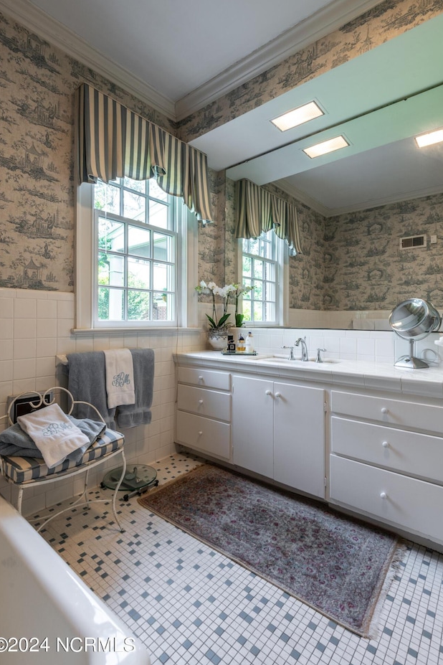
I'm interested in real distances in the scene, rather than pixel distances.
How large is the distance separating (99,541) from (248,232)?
2.58 m

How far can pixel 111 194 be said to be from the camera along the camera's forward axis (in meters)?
2.31

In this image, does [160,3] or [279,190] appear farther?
[279,190]

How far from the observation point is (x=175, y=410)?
2724mm

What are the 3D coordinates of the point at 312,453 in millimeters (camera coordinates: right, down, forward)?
(542, 716, 1910)

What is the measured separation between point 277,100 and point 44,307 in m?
1.98

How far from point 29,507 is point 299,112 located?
3049 millimetres

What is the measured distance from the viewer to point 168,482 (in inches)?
88.4

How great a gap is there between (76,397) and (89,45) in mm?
2249

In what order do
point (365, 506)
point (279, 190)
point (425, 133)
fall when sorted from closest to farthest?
1. point (365, 506)
2. point (425, 133)
3. point (279, 190)

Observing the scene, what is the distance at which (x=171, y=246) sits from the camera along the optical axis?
2.75m

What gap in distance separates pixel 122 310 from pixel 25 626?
1.79 metres

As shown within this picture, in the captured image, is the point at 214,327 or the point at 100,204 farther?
the point at 214,327

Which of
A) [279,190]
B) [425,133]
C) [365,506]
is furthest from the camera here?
[279,190]

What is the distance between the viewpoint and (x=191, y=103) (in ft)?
8.39

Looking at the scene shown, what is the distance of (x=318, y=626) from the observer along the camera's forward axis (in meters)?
1.21

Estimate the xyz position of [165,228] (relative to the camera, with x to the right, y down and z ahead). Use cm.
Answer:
(-47, -87, 270)

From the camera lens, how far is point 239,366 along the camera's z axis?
2256mm

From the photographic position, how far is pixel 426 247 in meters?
2.05

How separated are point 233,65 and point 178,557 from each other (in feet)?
9.97

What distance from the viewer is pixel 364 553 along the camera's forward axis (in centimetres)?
157

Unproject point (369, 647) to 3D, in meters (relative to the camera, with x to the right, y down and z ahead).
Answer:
(0.52, 1.10, 1.13)

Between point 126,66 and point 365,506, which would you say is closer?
point 365,506
